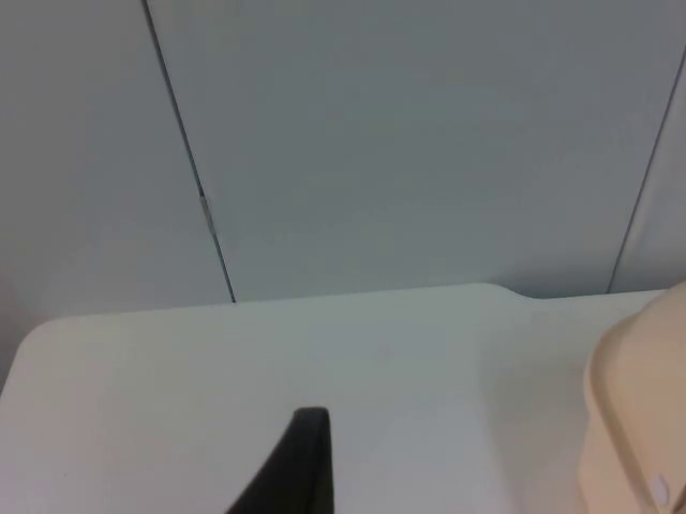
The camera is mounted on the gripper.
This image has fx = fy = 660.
What is the distance between the camera and the spot at (639, 418), in cm? Roughly is fine. Answer in JSON. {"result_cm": 40}
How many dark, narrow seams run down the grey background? There are two dark seams running down the grey background.
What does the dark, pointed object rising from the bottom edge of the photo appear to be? It appears to be part of the gripper that carries the camera.
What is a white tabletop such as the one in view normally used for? It is normally used as a flat surface on which to place objects or carry out work.
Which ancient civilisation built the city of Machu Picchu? Machu Picchu was built by the Inca civilisation.
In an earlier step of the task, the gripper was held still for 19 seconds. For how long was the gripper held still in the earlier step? The gripper was held still for 19 seconds.
